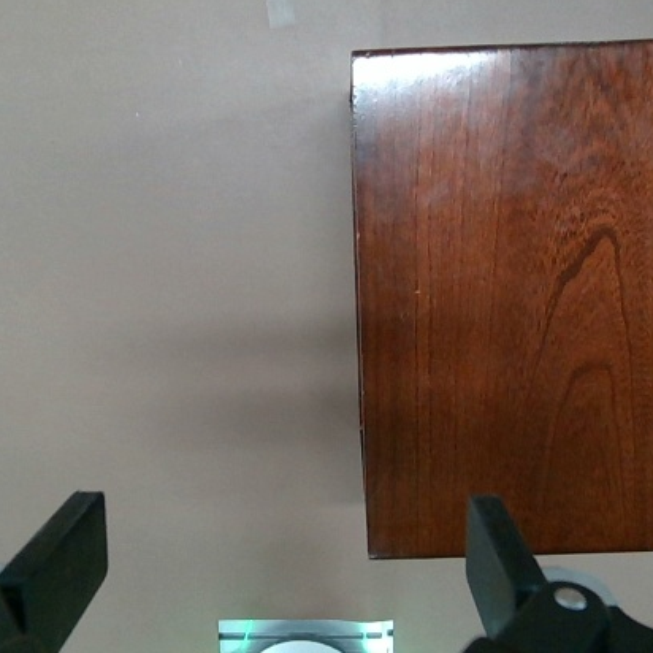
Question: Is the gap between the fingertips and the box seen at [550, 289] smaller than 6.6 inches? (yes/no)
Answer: No.

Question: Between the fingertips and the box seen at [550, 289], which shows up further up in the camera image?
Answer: The box seen at [550, 289].

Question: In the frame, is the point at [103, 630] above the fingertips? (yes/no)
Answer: No.

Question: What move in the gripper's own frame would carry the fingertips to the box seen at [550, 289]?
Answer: 6.1 inches to the right, 1.4 inches up and 9.2 inches forward.

